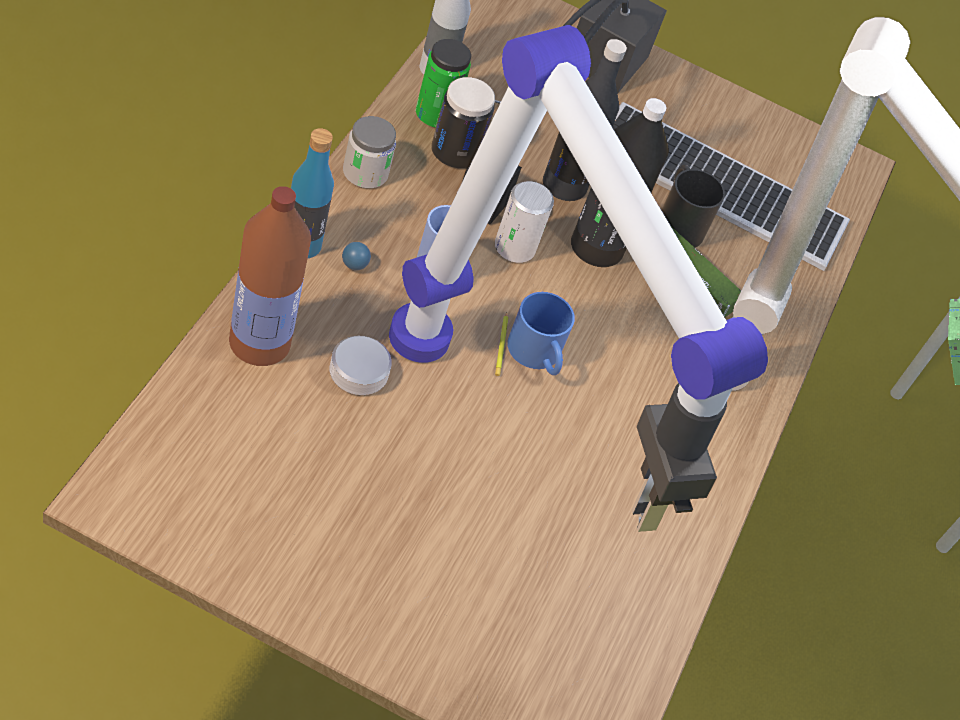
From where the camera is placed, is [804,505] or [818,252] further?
[804,505]

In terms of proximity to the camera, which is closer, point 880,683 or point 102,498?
point 102,498

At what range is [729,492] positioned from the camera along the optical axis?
7.250 feet

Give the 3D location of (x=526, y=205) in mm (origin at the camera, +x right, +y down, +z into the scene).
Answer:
(69, -230, 2291)

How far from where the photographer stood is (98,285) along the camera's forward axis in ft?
10.098

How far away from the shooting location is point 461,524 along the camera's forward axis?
2.083 metres

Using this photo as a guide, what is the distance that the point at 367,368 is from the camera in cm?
216.0

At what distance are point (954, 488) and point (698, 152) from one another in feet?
3.584

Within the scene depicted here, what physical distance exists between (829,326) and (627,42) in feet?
3.638

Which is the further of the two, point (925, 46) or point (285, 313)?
point (925, 46)

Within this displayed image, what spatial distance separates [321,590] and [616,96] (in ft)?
2.912

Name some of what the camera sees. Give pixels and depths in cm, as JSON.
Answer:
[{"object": "mug", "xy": [541, 331], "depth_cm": 230.8}]

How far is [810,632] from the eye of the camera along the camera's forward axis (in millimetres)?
2950

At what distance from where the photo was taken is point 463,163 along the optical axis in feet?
8.082

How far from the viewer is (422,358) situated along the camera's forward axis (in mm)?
2218

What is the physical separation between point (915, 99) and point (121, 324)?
68.12 inches

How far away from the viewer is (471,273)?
2.129 meters

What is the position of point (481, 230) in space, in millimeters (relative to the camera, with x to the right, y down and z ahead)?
(2, -169, 2008)
